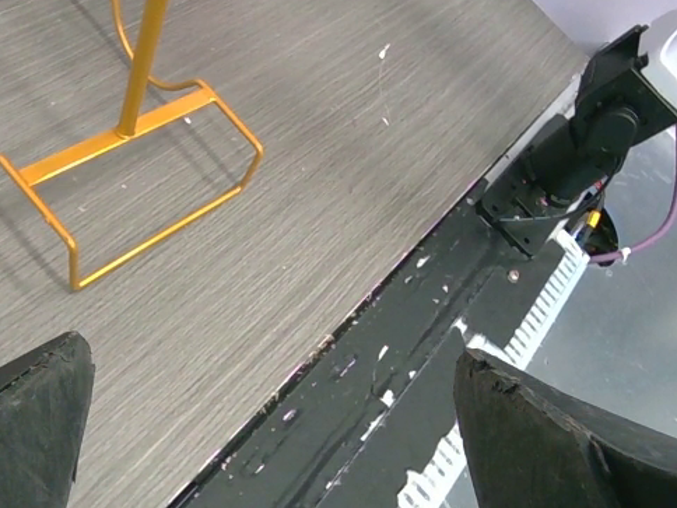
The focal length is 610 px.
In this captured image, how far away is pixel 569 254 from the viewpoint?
1.935 feet

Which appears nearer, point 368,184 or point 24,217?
point 24,217

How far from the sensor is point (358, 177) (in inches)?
20.17

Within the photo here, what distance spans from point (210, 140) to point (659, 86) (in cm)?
34.2

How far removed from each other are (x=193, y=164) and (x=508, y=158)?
0.324 metres

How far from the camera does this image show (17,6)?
0.433 m

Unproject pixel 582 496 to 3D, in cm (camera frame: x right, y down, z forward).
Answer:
(3.5, 3.5, 8.7)

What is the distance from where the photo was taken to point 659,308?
2.012ft

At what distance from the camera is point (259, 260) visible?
431 mm

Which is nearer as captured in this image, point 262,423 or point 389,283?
point 262,423

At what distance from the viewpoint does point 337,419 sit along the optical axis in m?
0.402

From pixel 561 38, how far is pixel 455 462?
0.568 m

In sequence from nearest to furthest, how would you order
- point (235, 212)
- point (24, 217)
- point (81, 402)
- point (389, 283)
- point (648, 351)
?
point (81, 402) → point (24, 217) → point (235, 212) → point (389, 283) → point (648, 351)

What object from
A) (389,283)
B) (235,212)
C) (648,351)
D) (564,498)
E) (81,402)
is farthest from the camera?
(648,351)

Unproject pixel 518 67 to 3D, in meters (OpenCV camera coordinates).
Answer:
(0.198, -0.206, 0.699)

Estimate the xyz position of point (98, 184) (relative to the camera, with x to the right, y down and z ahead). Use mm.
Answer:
(-163, -47, 400)

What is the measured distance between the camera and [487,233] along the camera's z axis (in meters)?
0.551

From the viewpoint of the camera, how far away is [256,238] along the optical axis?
438 millimetres

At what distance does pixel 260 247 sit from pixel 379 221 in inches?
4.39

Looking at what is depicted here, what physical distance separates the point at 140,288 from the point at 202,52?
22.1 centimetres

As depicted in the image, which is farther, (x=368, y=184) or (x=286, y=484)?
(x=368, y=184)

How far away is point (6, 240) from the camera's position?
0.354 m

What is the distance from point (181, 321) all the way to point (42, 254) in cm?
9.5
